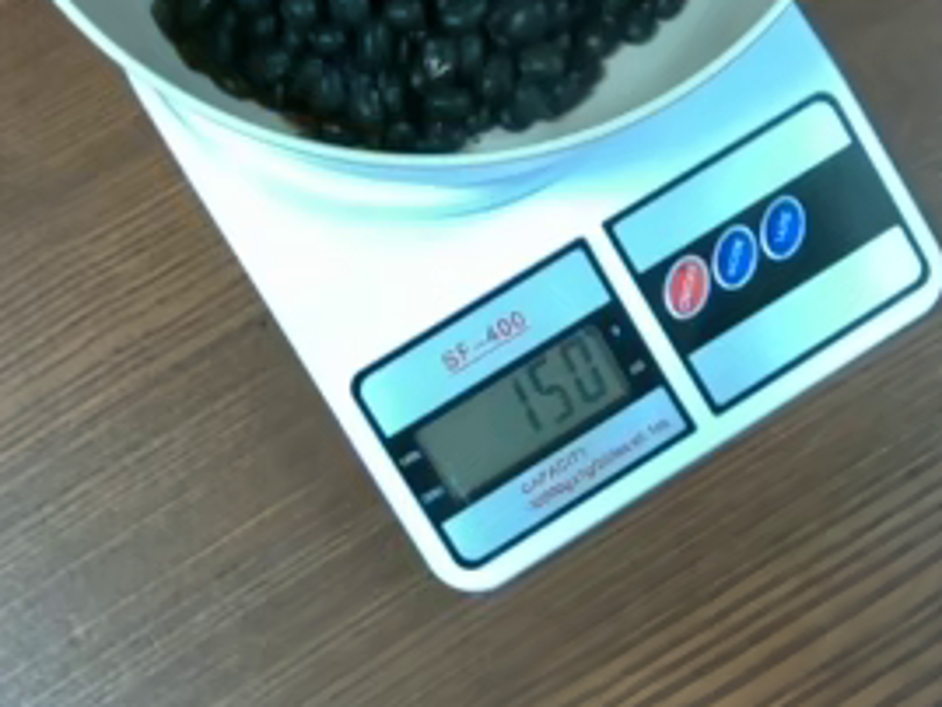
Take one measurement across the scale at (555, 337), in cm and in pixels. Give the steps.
Actual span ≈ 15.1 cm
Edge pixels: (301, 355), (818, 38)
Span in pixels = sqrt((818 - 301)^2 + (355 - 38)^2) = 606 px
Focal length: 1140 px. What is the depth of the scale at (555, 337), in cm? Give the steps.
Depth = focal length * actual span / span in pixels = 1140 * 15.1 / 606 = 28.4 cm
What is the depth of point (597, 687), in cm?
29.3
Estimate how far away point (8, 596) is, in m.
0.286
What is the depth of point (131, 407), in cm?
29.1
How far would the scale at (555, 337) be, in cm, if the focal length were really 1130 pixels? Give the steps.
Depth = focal length * actual span / span in pixels = 1130 * 15.1 / 606 = 28.2 cm
